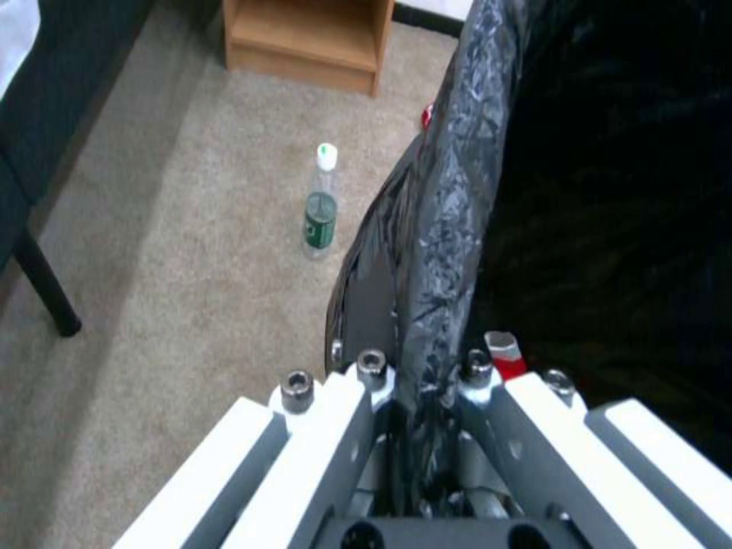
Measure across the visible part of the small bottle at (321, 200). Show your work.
Physical size ~ 5.0 cm
Opposite edges: (307, 199), (336, 202)
Size in pixels = sqrt((336 - 307)**2 + (202 - 199)**2) = 29 px
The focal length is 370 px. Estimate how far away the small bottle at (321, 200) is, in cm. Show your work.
Depth = focal length * physical size / size in pixels = 370 * 5.0 / 29 = 63.8 cm
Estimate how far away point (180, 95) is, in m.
0.84
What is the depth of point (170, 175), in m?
0.72
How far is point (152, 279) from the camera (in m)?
0.61
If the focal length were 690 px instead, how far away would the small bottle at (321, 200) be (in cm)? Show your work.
Depth = focal length * physical size / size in pixels = 690 * 5.0 / 29 = 119.0 cm
